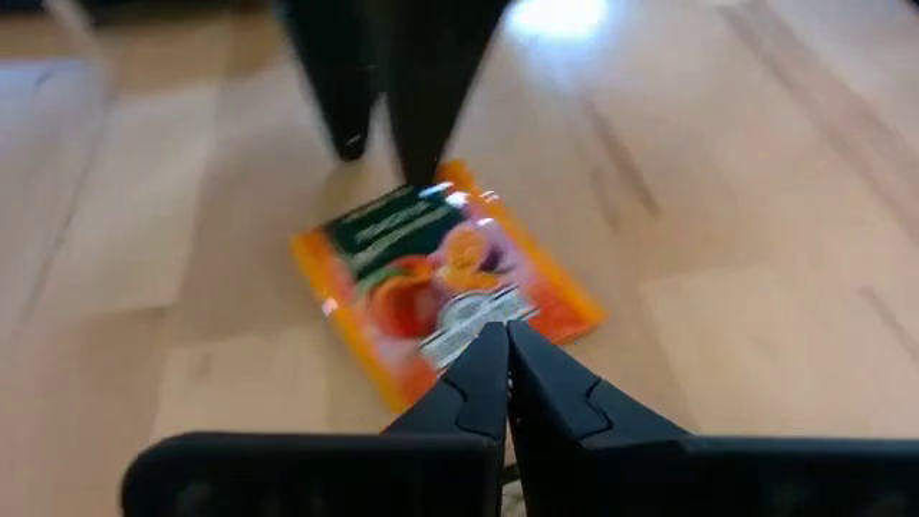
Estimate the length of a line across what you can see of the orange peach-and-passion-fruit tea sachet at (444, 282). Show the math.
Actual span ≈ 6.5 cm
Edge pixels: (340, 333), (531, 240)
Apparent span = √((531 − 340)² + (333 − 240)²) = 212 px
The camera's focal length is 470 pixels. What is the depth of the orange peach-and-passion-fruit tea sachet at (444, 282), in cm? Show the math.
Distance = focal length × actual span ÷ apparent span = 470 × 6.5 ÷ 212 = 14.4 cm
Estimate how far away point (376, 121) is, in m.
0.186
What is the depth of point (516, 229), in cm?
15.2
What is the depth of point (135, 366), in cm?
13.3
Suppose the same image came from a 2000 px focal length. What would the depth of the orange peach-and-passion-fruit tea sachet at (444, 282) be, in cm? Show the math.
Distance = focal length × actual span ÷ apparent span = 2000 × 6.5 ÷ 212 = 61.3 cm
